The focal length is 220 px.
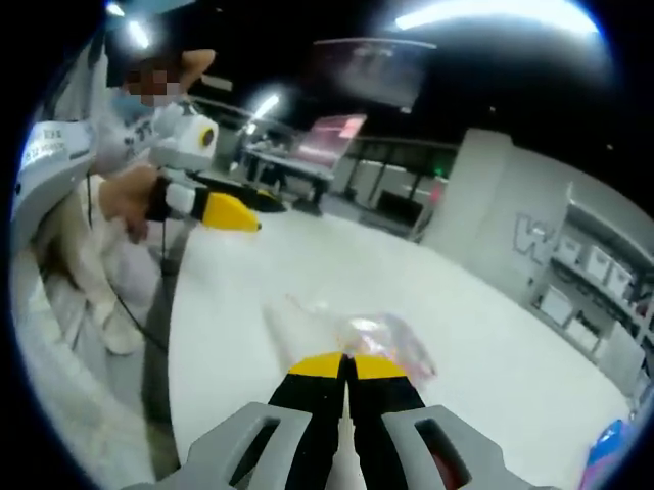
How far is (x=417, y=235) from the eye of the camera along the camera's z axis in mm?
3013

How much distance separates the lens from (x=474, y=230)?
2428 millimetres

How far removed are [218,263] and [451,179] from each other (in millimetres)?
3250

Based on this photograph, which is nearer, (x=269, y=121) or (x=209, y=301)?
(x=209, y=301)

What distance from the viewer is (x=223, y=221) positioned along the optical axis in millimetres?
167

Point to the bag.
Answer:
[357, 332]

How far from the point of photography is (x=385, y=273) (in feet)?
1.292

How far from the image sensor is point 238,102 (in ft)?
11.252

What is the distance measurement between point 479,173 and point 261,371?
323.6 cm

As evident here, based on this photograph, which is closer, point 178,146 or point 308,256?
point 178,146

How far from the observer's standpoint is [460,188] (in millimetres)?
2613

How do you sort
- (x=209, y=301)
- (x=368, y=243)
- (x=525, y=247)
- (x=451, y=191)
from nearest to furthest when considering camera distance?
(x=209, y=301) → (x=368, y=243) → (x=525, y=247) → (x=451, y=191)

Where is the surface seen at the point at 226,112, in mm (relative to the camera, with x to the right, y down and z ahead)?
(-2462, -3026, 3440)

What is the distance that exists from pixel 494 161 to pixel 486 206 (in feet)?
2.257

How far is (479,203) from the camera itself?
7.844 feet

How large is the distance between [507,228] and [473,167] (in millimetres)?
965

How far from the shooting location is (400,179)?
3858 mm

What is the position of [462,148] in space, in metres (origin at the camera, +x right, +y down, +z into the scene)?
(1.827, -1.577, 2.605)
